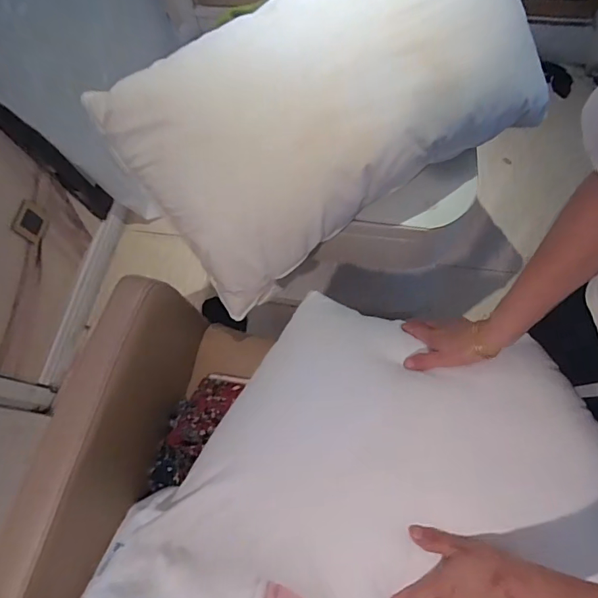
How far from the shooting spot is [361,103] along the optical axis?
2.051 feet

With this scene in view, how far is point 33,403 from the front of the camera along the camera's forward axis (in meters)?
1.256

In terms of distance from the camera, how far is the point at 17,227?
1146mm

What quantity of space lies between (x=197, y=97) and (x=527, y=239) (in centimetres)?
103.4

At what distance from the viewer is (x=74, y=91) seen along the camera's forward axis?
1.167 meters

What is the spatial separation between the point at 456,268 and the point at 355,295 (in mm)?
315

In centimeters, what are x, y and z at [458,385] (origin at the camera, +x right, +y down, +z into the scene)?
(19.2, 10.2, 51.2)

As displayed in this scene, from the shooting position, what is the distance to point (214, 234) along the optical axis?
719 mm

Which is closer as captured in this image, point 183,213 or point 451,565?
point 451,565

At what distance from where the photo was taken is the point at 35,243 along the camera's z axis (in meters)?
1.209

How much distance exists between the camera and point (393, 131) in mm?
643

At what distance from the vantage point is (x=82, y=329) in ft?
4.559

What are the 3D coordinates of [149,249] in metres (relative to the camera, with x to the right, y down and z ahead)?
(-0.476, -0.168, 1.500)

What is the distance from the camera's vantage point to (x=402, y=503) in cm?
47.8

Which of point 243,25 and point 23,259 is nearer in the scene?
point 243,25

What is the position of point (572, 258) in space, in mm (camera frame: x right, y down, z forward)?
(254, -38, 384)

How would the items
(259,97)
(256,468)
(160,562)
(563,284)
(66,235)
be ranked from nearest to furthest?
(563,284)
(256,468)
(259,97)
(160,562)
(66,235)

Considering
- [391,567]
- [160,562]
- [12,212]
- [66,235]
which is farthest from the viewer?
[66,235]

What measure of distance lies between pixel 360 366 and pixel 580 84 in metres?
1.482

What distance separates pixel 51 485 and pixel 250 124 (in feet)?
1.853

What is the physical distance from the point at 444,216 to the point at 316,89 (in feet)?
1.078

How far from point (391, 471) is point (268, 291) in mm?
402

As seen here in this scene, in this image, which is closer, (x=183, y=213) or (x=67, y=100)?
(x=183, y=213)
